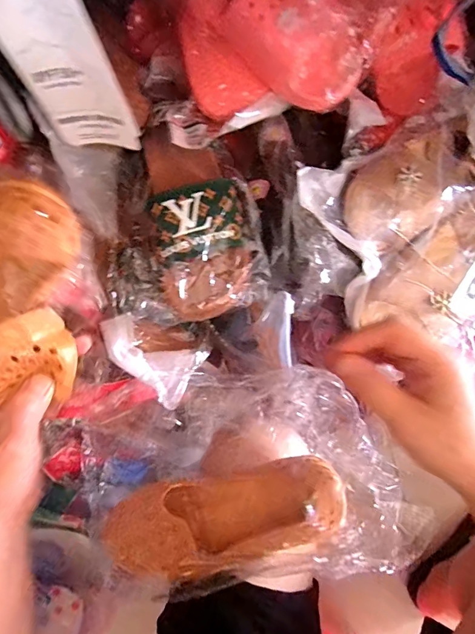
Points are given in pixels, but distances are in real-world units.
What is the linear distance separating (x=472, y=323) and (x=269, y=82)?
12.72 inches

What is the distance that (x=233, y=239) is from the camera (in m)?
0.373

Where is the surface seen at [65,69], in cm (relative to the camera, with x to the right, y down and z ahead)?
(-7.4, -10.6, 17.3)

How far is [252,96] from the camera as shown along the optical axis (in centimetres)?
42.3

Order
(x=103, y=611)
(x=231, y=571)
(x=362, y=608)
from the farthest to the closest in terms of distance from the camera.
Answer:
(x=362, y=608) → (x=103, y=611) → (x=231, y=571)

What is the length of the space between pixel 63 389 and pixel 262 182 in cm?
27.5

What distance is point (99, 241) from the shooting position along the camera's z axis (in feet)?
1.295

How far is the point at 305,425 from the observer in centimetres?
35.8

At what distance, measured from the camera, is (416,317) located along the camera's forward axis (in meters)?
0.381

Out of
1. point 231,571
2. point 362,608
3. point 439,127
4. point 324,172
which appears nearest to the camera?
point 231,571

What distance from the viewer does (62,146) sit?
0.385m

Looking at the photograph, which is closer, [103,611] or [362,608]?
[103,611]

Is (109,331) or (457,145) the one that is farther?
(457,145)

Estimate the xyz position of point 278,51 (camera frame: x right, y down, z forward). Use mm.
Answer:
(39, -255, 388)

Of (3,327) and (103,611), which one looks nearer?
(3,327)

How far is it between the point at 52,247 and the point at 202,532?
27.1cm

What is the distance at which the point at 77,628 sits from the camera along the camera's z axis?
0.495m

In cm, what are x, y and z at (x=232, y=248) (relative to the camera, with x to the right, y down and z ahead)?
(-0.5, -6.3, 37.1)

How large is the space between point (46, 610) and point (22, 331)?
44.6 centimetres

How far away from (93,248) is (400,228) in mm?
293

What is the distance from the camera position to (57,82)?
0.179 meters

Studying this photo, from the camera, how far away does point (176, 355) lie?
1.298ft

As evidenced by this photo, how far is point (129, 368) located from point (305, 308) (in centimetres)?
19.2
